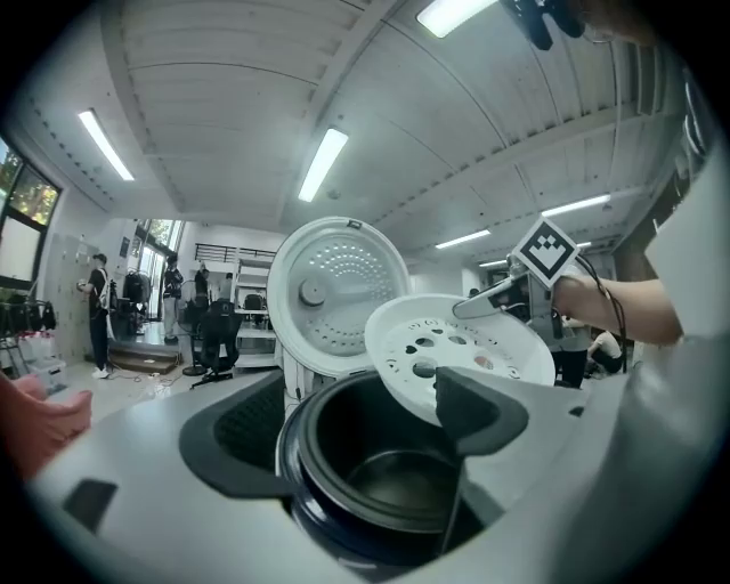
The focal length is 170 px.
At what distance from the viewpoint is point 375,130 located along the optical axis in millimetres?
1374

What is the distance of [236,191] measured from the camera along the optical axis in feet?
6.766

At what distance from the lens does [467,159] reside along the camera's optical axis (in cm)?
161.6

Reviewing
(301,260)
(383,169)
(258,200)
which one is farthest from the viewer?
(258,200)

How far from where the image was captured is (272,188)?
84.20 inches

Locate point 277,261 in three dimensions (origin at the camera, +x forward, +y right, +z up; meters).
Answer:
(0.216, -0.114, 0.036)

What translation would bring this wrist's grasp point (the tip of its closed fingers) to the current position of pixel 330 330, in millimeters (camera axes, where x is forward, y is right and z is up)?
(150, -59, -11)

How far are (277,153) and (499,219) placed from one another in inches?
159.20

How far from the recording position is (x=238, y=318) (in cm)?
183.1

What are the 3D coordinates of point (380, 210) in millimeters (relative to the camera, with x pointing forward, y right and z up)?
(3012, 324, 1456)

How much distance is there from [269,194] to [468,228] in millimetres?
4031

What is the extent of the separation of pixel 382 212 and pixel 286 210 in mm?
1772

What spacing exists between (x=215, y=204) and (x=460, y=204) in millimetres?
4310

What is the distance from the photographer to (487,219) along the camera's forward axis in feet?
9.691

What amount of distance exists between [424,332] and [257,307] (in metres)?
2.890

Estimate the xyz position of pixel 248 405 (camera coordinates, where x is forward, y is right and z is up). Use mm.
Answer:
(52, -45, -46)

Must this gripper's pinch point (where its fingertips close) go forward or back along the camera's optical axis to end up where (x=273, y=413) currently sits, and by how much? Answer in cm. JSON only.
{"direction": "back", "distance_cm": 4.4}

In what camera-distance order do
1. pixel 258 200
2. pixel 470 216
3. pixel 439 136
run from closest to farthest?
pixel 439 136
pixel 258 200
pixel 470 216

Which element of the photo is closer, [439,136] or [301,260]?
[301,260]

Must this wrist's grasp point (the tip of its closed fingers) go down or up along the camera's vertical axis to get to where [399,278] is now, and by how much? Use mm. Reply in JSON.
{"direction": "up", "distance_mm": 74}

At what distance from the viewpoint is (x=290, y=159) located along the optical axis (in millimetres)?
1643

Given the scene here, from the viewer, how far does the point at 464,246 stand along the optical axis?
14.838ft

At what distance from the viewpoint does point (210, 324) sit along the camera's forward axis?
1.505 m

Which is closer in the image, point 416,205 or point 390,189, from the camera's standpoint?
point 390,189

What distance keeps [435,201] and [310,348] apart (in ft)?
10.070

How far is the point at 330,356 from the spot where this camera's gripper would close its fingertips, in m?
0.157

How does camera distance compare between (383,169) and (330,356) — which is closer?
(330,356)
